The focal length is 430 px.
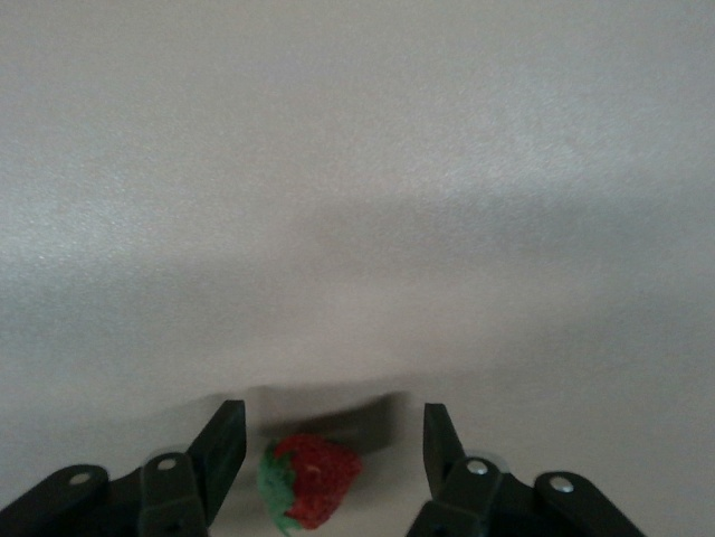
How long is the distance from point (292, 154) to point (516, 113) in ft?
0.28

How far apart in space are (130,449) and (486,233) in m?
0.15

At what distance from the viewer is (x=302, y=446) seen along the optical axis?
147 mm

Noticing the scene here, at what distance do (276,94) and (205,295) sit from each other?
7.6cm

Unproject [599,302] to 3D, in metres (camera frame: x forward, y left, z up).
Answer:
(0.172, -0.095, -0.012)

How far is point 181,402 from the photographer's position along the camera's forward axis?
15.9cm

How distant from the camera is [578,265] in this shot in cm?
17.0

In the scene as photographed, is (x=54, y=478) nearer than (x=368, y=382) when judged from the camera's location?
Yes

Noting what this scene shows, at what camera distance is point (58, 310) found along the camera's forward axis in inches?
5.95

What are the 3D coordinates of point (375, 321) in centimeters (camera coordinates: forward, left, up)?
(16.3, -0.6, -1.8)

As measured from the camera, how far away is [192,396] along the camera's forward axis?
0.16 meters

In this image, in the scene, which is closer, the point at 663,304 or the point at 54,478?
the point at 54,478

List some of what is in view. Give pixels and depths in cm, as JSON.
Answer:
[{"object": "strawberry", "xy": [314, 482], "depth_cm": 14.0}]

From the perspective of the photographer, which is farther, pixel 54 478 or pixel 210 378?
pixel 210 378

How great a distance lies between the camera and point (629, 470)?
0.591 ft

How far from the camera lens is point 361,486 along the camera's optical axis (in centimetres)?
16.9

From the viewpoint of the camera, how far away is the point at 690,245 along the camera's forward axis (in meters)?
0.17

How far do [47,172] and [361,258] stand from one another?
0.11 m
